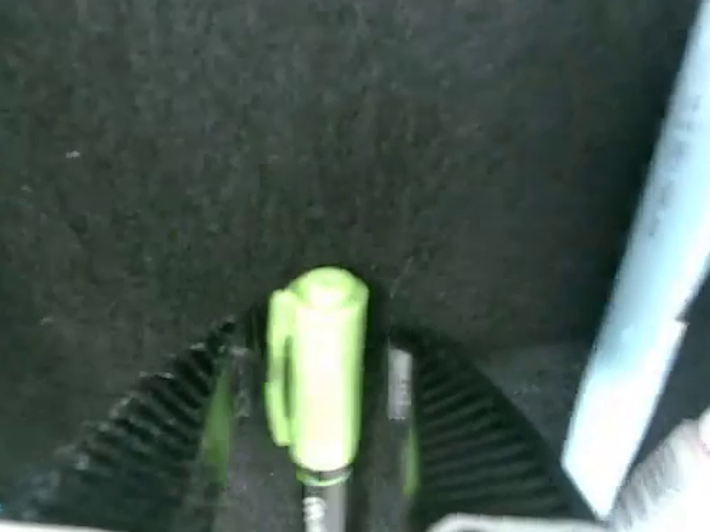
The spot at pixel column 436, row 501 or the green pen near column 316, row 387: which one is nearer the camera? The spot at pixel column 436, row 501
From the camera, how far is the spot at pixel column 147, row 160? About 11 cm
Give the depth of the spot at pixel column 170, row 296 relative to the camera. About 12 cm
Report the point-to-point distance between the spot at pixel column 170, row 296 and the green pen near column 316, row 387. About 3 cm
What's the distance from my viewpoint to the spot at pixel column 130, row 190? About 11 cm
Depth of the spot at pixel column 197, row 133 from the viewer? About 10 cm
Give the depth of the spot at pixel column 124, row 65 relative to the camera. About 10 cm
